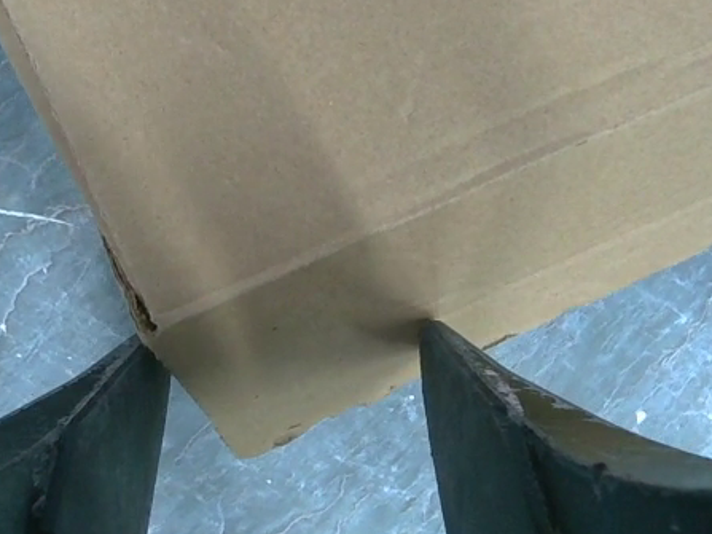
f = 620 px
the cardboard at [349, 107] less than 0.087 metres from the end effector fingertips yes
